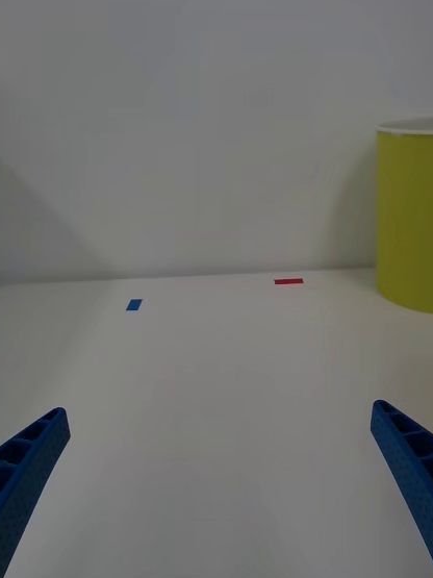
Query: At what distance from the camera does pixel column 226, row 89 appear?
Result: Roughly 58.6 cm
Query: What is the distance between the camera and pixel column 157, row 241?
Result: Roughly 69.4 cm
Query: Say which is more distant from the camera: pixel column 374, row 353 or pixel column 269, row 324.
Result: Pixel column 269, row 324
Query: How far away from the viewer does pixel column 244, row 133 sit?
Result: Roughly 61.0 cm
